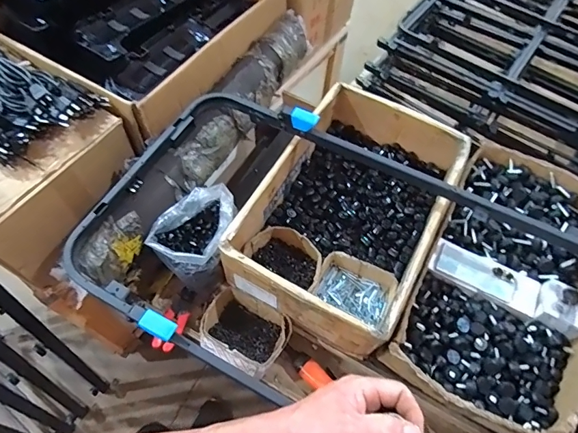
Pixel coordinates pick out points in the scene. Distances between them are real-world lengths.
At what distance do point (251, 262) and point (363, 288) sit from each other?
0.899ft

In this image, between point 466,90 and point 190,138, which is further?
point 466,90

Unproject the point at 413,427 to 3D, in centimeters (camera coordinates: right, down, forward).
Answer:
(11.2, 19.0, 35.8)

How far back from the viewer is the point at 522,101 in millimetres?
1533

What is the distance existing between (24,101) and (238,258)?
0.498 meters

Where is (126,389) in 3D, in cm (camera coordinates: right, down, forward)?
(-57.0, 60.8, 139.7)

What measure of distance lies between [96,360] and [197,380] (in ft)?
1.166

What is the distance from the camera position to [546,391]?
0.724 m

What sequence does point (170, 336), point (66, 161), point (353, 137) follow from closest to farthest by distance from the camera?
point (170, 336) < point (66, 161) < point (353, 137)

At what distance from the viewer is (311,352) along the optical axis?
85.6 centimetres

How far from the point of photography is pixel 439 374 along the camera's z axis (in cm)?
74.4

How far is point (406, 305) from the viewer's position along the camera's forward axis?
72.6cm

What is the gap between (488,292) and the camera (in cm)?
81.4

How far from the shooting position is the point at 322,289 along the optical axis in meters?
0.843

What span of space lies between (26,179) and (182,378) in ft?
3.089

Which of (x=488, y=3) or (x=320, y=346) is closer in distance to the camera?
(x=320, y=346)

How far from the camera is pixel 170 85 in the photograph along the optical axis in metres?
0.840

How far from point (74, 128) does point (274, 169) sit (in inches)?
16.18

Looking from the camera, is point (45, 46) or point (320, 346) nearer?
point (320, 346)

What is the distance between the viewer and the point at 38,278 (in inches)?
32.16

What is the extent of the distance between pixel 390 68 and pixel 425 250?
4.354 ft

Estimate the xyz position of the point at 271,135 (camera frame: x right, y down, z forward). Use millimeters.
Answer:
(-52, -240, 1178)

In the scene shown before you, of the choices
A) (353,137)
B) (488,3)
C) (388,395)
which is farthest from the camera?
(488,3)
